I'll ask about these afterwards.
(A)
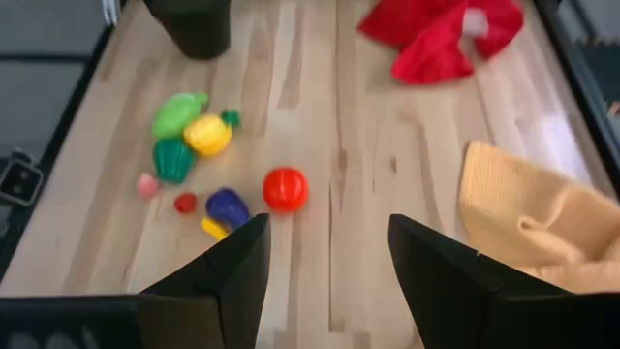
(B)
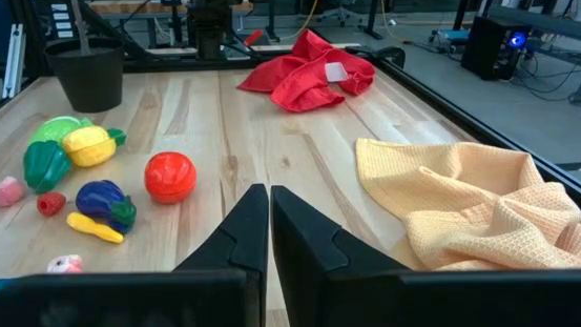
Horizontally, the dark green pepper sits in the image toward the left.
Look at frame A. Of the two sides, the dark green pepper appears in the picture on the left.
